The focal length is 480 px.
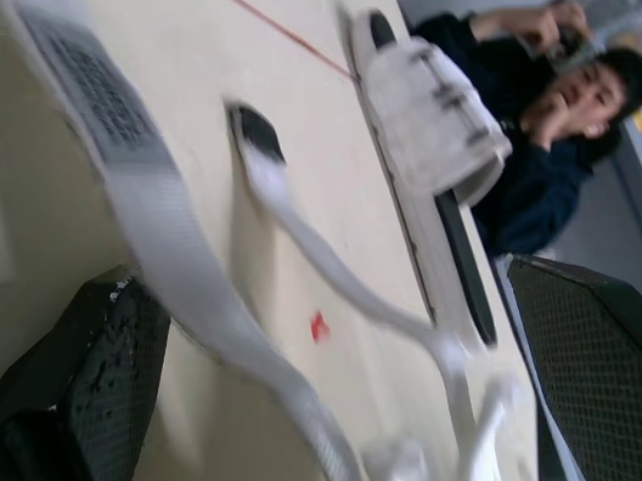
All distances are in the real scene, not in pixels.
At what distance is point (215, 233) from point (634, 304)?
8.9 centimetres

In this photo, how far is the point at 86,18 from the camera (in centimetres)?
9.6

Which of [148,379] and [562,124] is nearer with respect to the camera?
[148,379]

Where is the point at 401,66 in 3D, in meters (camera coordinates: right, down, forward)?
(0.051, -0.111, 0.303)

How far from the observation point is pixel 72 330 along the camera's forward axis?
0.065m

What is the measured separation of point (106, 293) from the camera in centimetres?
7.2

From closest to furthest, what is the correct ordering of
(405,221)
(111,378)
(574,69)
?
(111,378) < (405,221) < (574,69)

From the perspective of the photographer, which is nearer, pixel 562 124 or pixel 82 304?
pixel 82 304

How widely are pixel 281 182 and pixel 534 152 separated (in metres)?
0.986

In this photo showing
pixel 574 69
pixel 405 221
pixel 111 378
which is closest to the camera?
pixel 111 378

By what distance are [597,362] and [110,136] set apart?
3.47 inches

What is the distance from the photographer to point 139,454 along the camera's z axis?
0.248 ft

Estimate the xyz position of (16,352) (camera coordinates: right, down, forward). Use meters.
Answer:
(-0.045, 0.017, 0.068)

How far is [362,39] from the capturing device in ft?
1.032

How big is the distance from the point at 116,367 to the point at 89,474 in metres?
0.014

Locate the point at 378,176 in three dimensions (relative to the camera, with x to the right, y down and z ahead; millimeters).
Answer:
(34, -38, 286)

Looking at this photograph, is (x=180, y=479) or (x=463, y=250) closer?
(x=180, y=479)

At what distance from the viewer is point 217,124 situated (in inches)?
5.40

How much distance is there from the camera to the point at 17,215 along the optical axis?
0.243 feet

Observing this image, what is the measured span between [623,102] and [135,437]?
121.5 cm

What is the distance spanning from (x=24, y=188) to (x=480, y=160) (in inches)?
10.63

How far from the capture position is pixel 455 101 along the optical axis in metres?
0.300

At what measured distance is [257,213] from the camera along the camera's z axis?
0.142m
